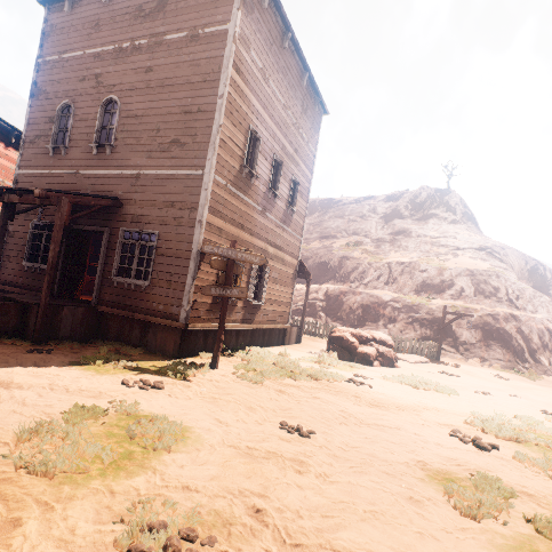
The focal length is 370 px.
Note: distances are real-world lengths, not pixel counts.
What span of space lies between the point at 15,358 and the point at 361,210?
162 ft

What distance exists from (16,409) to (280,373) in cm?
593

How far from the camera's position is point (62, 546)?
8.36 feet

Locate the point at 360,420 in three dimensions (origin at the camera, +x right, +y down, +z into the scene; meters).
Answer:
(1.61, 2.77, 6.95)

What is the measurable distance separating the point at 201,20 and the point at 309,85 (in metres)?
6.12

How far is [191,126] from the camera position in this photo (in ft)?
33.1

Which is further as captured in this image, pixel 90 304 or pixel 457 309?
pixel 457 309

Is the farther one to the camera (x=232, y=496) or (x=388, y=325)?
(x=388, y=325)

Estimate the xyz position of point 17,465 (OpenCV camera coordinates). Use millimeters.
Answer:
(-2507, 1844, 3398)

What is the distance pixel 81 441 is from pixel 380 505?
3.40 metres

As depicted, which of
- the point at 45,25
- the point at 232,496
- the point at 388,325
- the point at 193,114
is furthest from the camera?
the point at 388,325

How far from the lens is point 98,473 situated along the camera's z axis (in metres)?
3.56

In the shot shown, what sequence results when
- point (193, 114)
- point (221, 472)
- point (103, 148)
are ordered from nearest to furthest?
point (221, 472) < point (193, 114) < point (103, 148)

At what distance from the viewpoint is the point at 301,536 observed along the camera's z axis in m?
3.15

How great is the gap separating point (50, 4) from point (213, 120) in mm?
8914

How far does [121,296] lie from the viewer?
10.3 metres

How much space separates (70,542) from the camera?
8.53ft

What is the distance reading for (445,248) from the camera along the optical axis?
120 feet

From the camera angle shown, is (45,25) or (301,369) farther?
(45,25)

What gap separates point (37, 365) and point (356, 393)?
698cm

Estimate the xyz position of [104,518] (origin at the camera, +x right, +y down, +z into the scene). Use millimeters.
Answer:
(-1440, 2036, 2944)

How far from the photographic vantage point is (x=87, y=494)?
127 inches

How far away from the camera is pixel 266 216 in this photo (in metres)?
13.2
